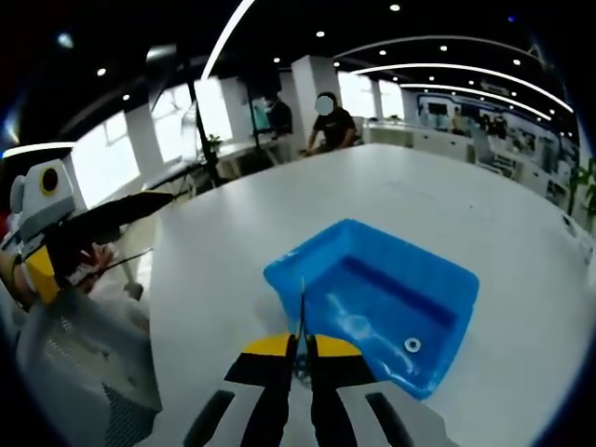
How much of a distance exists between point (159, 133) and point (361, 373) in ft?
14.532

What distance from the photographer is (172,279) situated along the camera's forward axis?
0.267 meters

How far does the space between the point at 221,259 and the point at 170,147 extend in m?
4.105

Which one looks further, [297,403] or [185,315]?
[185,315]

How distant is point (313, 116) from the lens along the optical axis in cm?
346.5

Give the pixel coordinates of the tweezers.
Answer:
[302,312]

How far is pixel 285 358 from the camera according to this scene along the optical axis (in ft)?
0.240

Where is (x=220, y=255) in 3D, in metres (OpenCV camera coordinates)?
(-0.131, 0.027, 0.304)

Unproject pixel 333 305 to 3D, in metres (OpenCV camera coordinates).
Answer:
(0.034, 0.068, 0.192)

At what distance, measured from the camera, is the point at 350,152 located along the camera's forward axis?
2.780ft

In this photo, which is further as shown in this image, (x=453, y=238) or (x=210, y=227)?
(x=210, y=227)

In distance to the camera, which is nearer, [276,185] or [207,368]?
[207,368]

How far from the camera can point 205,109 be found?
303.0 centimetres

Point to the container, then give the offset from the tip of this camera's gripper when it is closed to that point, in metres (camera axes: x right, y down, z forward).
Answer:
(372, 293), offset (0.073, -0.004, 0.069)

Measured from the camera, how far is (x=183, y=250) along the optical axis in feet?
1.107

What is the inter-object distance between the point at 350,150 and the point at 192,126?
719mm

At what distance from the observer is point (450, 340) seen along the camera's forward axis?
0.125 m

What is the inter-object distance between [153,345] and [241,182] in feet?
1.975

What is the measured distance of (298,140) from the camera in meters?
4.193
